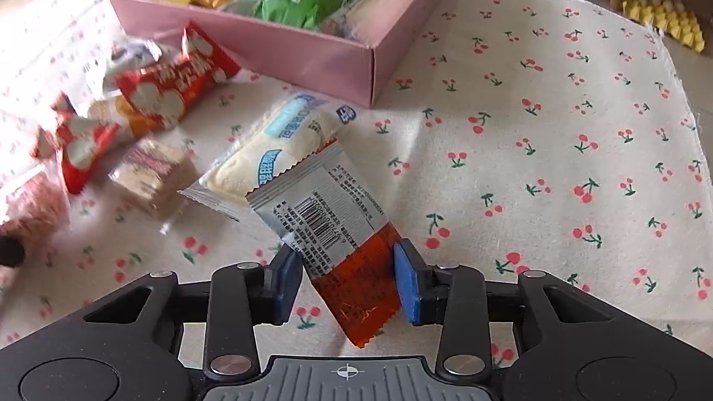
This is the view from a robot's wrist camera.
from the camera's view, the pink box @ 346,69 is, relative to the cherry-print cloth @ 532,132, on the left.
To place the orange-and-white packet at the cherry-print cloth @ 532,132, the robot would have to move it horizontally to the right in the image.
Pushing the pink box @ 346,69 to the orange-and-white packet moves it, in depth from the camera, closer
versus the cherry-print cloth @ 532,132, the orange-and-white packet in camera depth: closer
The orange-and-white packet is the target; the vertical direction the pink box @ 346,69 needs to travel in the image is down.
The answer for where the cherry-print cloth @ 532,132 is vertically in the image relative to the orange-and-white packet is up.
